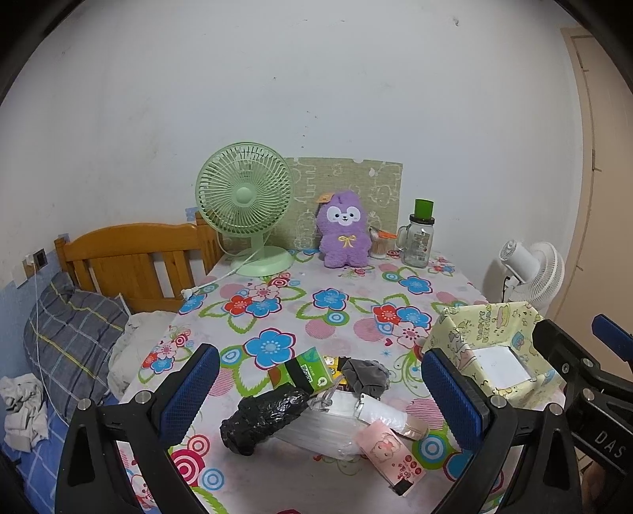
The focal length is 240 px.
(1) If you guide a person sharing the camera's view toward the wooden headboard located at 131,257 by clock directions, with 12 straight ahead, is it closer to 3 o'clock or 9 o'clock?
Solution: 9 o'clock
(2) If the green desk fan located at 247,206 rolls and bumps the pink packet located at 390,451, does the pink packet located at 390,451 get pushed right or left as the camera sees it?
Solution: Right
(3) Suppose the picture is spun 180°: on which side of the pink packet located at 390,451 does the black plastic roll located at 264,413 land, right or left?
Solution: Right
